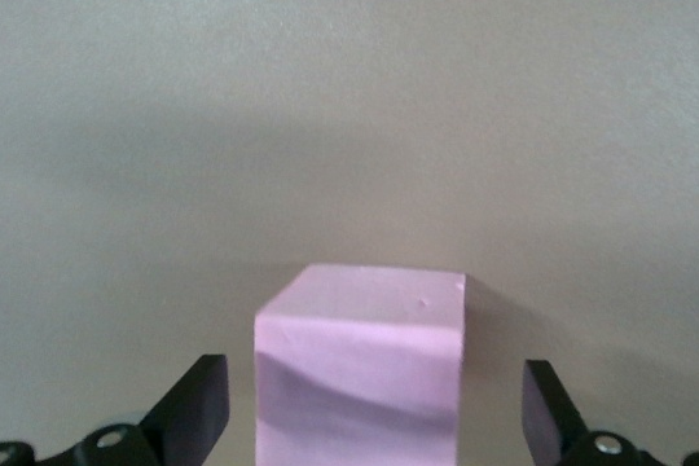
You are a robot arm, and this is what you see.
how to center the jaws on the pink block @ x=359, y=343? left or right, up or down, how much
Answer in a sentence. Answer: In its own frame, the gripper should go toward the pink block @ x=359, y=343 by 0.4 centimeters to the left and 2.1 centimeters up.
